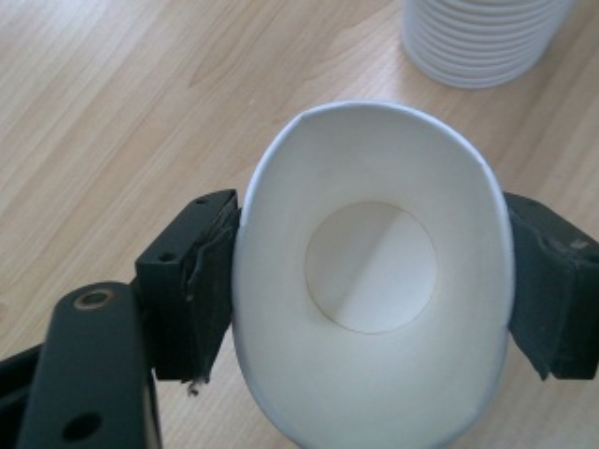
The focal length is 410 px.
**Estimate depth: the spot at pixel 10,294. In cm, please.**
22.9cm.

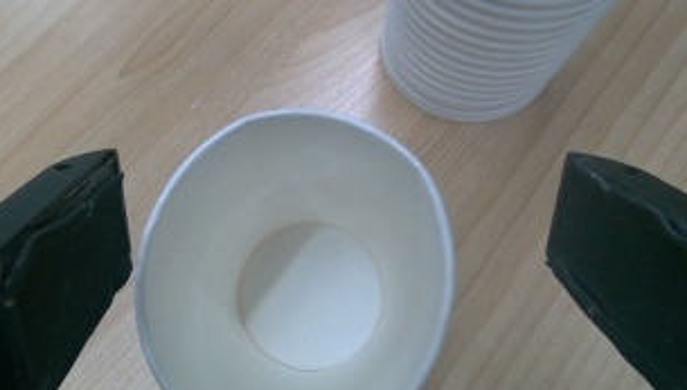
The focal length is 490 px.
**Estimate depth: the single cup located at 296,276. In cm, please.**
18.6cm.

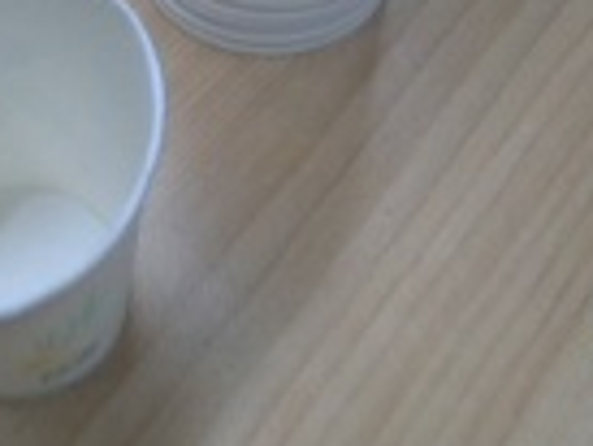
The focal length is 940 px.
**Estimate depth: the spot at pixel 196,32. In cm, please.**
25.7cm.

